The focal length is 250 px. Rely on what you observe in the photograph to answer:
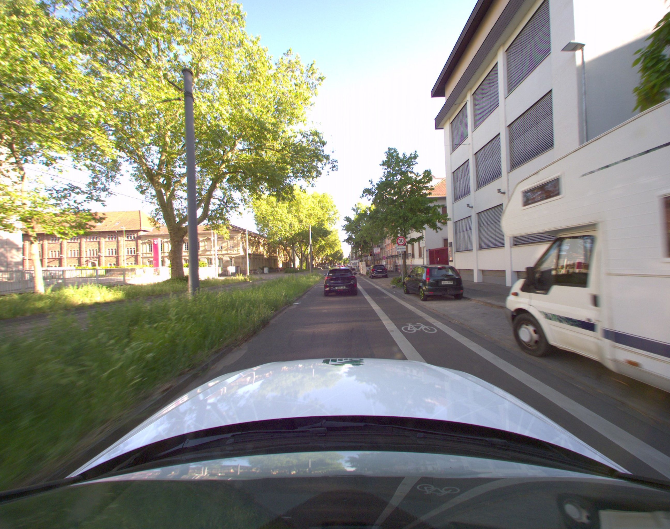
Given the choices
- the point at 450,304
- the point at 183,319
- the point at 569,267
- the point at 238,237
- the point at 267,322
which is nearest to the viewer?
the point at 569,267

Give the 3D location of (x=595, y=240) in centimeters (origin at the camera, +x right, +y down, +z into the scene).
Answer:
(283, -25, 278)

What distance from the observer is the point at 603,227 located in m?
2.71

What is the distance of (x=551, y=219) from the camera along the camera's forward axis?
3.39m

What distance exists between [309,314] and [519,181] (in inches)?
240

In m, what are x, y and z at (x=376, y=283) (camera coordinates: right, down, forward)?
(2.92, 1.64, 20.08)

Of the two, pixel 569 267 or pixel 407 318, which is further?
pixel 407 318

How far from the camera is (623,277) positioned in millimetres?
2552

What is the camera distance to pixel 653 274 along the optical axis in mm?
2314

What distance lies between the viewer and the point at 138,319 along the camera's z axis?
4611 mm

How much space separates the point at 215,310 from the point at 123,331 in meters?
1.78

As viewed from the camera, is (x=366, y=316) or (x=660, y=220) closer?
(x=660, y=220)

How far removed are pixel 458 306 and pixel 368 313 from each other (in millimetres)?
3239

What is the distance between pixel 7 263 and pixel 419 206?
5444cm

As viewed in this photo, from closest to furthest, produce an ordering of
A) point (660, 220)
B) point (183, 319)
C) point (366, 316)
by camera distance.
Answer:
1. point (660, 220)
2. point (183, 319)
3. point (366, 316)

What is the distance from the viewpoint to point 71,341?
350cm

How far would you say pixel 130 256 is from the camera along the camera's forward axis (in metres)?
59.6

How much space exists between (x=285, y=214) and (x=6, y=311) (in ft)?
174

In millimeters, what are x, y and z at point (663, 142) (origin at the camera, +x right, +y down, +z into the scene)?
(2843, -1042, 2201)

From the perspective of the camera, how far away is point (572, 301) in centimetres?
330

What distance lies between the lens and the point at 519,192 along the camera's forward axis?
3944mm

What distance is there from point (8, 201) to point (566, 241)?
753 inches
